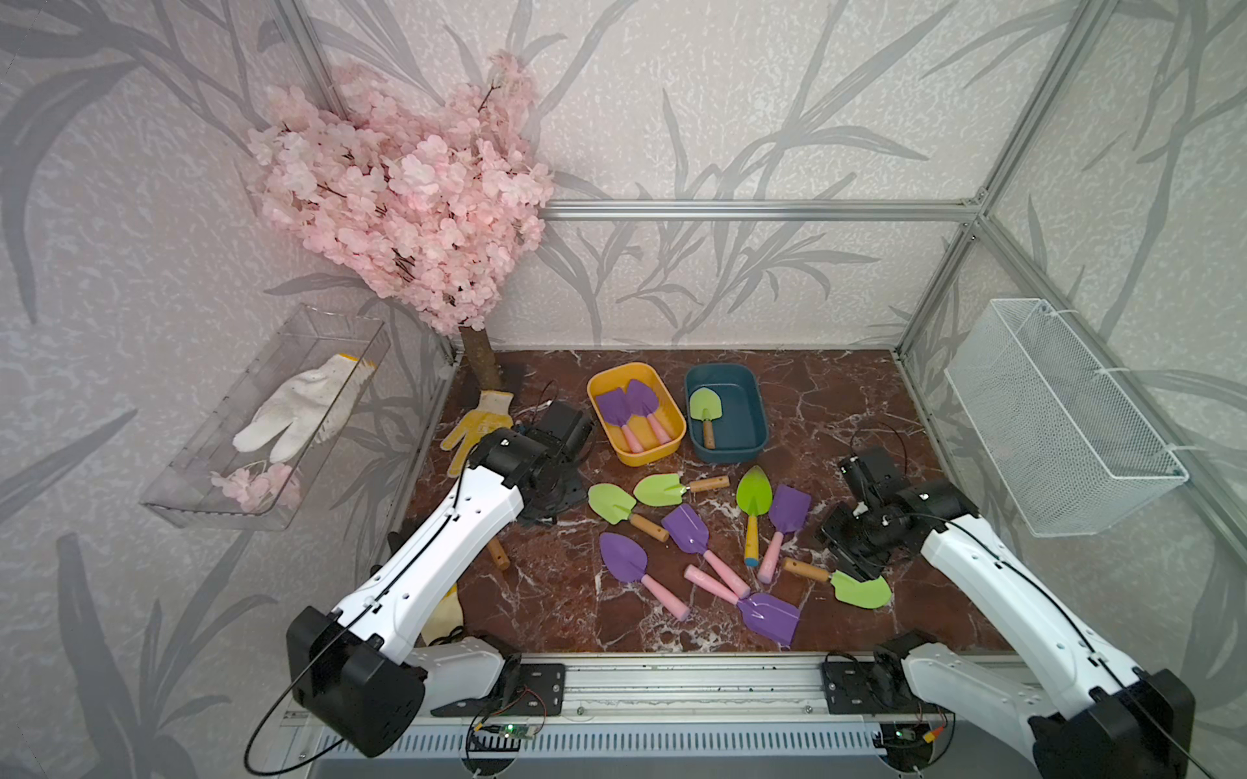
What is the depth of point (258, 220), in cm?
68.6
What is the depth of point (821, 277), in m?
1.122
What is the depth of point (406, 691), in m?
0.421
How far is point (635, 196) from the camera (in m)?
0.966
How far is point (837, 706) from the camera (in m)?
0.735
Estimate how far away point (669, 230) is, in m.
1.021
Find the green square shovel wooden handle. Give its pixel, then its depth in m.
(705, 405), 1.108 m
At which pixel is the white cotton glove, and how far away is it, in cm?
(315, 405), 70.4 cm
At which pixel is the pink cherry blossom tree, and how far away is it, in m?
(433, 198), 0.672 m
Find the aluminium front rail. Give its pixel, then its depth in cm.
(774, 692), 76.4 cm
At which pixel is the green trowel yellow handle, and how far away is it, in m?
(753, 493), 0.969 m
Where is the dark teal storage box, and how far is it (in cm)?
(741, 435), 104.6 cm
